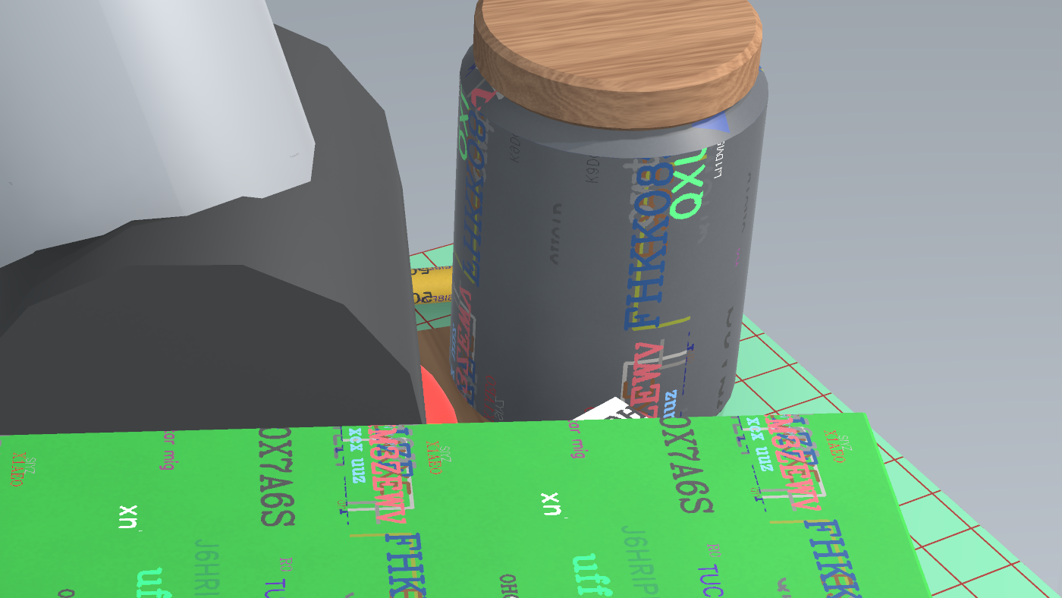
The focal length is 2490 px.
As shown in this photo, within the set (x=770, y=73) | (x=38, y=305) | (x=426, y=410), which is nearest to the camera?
(x=38, y=305)

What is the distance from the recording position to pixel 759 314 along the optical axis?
240.6 centimetres

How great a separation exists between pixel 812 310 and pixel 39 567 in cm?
208.0

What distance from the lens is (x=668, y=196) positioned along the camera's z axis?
0.662m

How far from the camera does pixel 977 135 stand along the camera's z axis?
2.713 metres

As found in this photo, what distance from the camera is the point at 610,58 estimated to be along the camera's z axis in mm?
656

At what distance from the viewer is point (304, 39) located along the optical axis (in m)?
0.541

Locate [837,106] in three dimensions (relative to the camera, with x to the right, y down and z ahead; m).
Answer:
(0.339, -0.213, 2.751)

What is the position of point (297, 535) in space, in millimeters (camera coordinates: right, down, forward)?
(-35, 36, 374)

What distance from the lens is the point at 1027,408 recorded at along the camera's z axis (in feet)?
7.545

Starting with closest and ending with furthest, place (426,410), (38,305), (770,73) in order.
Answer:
1. (38,305)
2. (426,410)
3. (770,73)

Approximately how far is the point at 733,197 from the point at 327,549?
32.4 cm

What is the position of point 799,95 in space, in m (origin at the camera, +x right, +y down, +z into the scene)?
(0.298, -0.226, 2.766)

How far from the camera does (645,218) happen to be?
0.664 m

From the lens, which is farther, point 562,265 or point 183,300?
point 562,265

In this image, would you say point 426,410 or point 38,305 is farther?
point 426,410

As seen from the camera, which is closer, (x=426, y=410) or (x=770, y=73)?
(x=426, y=410)

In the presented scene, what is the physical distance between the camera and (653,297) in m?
0.680

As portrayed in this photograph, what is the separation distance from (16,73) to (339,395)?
86 millimetres

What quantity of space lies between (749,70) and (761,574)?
0.312m

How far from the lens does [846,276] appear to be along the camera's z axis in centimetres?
246.9

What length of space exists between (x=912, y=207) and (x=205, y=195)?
216.4 centimetres

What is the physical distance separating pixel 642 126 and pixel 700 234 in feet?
0.131
